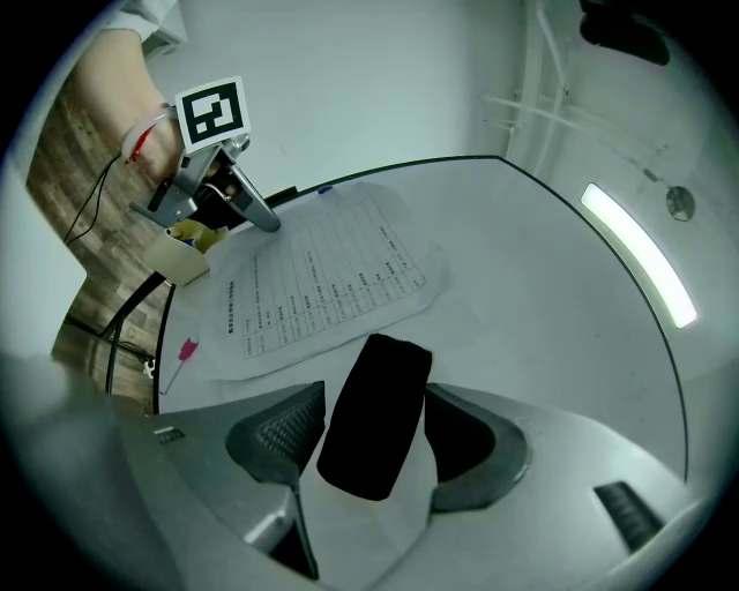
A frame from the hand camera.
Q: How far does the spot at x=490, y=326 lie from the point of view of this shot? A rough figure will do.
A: 0.14 m
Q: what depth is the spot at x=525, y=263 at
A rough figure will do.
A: 0.17 m
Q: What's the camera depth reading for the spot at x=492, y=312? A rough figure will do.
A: 0.15 m
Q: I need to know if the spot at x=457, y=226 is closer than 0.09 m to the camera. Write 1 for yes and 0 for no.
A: 0
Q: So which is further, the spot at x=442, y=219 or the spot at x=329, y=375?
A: the spot at x=442, y=219
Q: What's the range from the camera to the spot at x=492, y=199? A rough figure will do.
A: 0.24 m
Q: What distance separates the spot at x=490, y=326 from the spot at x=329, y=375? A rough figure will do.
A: 0.15 m
